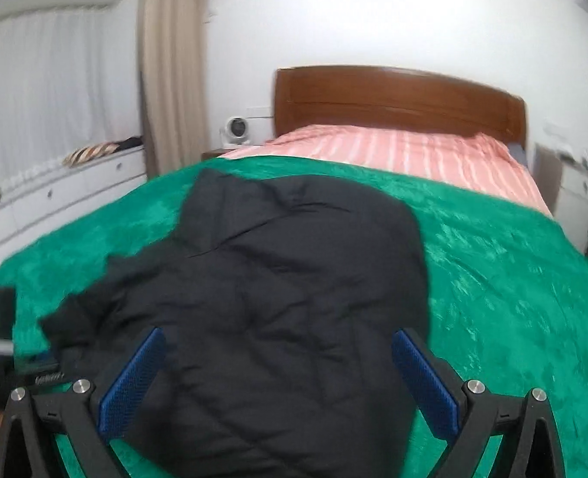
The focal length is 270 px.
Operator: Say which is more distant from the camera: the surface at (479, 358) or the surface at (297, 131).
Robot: surface at (297, 131)
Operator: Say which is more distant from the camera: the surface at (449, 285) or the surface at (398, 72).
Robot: surface at (398, 72)
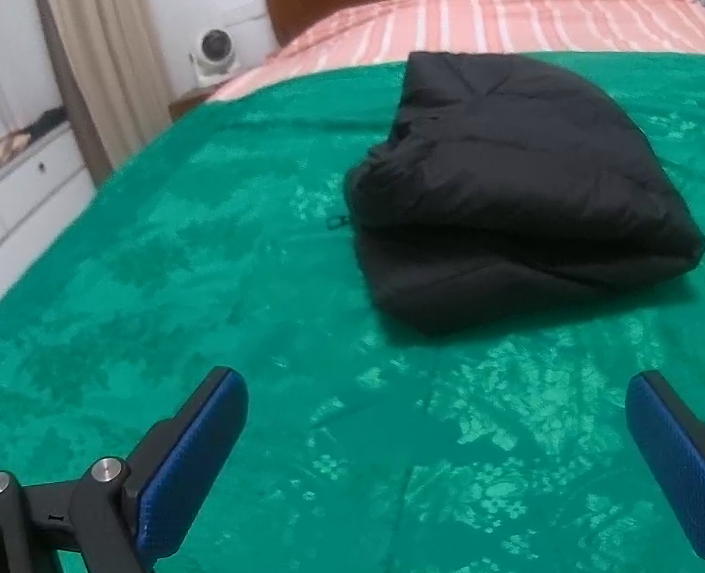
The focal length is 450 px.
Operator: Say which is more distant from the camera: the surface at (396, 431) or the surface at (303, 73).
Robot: surface at (303, 73)
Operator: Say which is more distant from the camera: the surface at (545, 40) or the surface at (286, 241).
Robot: surface at (545, 40)
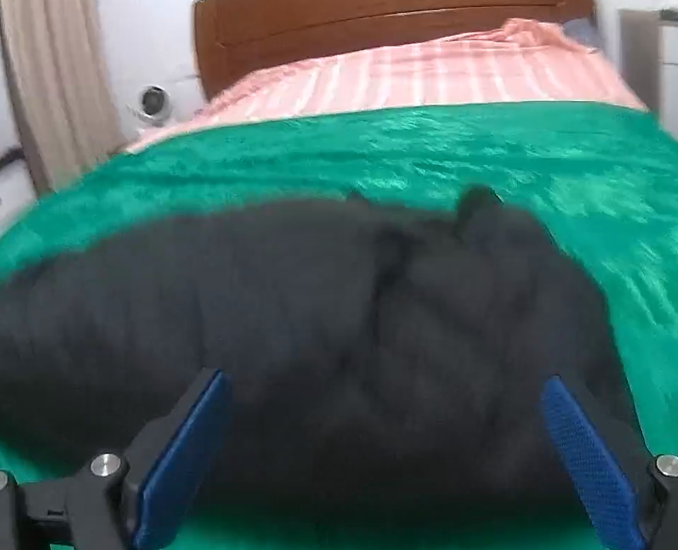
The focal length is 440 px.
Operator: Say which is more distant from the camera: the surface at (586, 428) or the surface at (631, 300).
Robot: surface at (631, 300)
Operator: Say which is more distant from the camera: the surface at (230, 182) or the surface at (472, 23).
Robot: surface at (472, 23)
